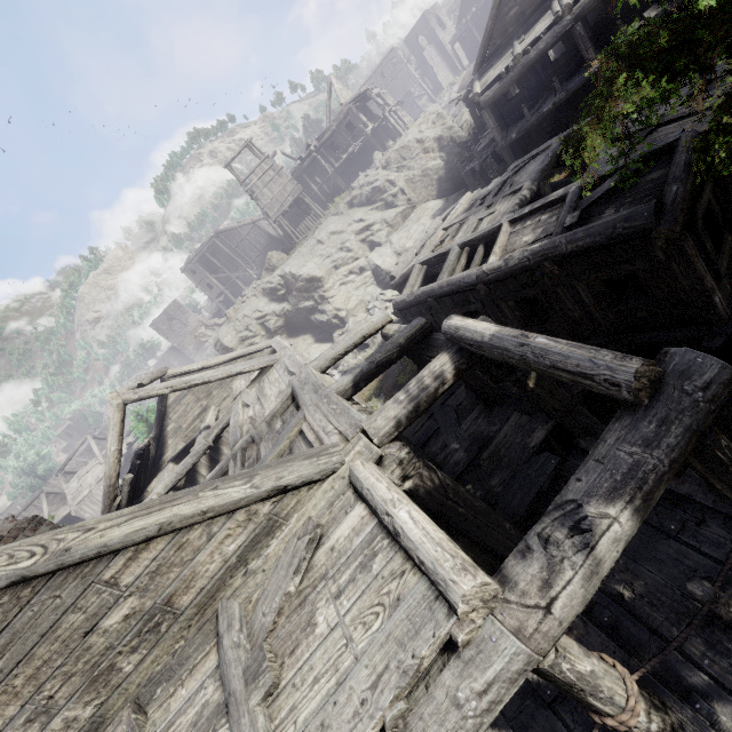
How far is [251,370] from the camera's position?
1301cm

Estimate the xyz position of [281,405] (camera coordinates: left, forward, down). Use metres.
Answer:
(2.03, 8.83, 0.95)

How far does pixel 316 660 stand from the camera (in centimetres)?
340

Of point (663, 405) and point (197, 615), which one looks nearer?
point (663, 405)

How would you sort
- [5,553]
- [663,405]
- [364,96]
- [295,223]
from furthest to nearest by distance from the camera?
[295,223]
[364,96]
[5,553]
[663,405]

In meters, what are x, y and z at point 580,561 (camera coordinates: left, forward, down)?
(-1.71, 2.92, 1.56)

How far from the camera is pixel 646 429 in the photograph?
312 cm

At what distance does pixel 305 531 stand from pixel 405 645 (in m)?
1.63

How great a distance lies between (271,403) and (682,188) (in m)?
9.78

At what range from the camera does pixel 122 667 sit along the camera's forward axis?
423cm

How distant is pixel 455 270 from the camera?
12.5 meters

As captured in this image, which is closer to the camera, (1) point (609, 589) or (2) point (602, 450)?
(2) point (602, 450)

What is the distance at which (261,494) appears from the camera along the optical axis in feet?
14.3

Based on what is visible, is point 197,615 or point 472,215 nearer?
point 197,615

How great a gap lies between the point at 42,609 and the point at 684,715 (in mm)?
6436

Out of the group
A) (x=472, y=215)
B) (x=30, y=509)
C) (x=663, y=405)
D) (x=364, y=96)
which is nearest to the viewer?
(x=663, y=405)

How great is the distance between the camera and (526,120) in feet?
59.8

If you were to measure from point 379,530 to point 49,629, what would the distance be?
368cm

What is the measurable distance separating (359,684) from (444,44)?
91.0 meters

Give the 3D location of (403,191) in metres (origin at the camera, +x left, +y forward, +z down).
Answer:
(-2.72, 26.80, -12.77)

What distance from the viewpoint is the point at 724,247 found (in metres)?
7.43

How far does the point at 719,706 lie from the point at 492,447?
166 inches

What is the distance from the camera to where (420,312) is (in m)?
13.6
